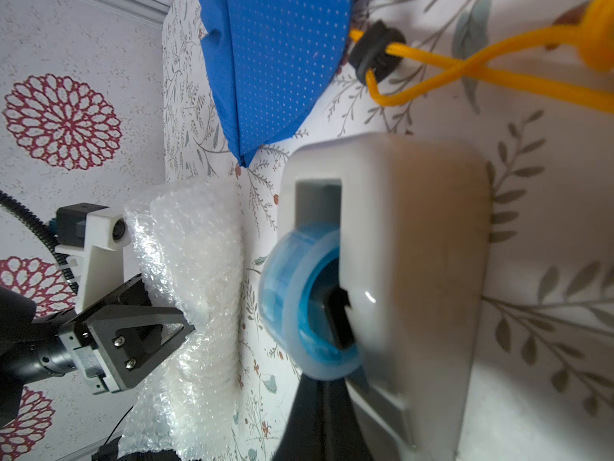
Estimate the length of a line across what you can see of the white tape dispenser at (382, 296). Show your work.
True span ≈ 7.2 cm
Edges: (261, 279), (478, 310)
Span in pixels = √((478 − 261)² + (310 − 279)²) = 219 px
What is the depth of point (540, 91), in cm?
7.0
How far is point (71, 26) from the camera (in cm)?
49.3
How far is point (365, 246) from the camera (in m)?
0.063
